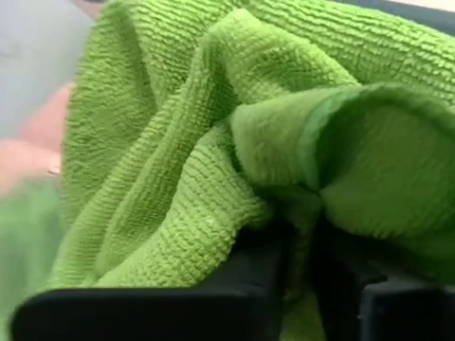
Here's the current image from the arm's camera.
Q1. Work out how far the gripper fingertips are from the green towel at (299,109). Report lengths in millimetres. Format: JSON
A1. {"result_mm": 51}

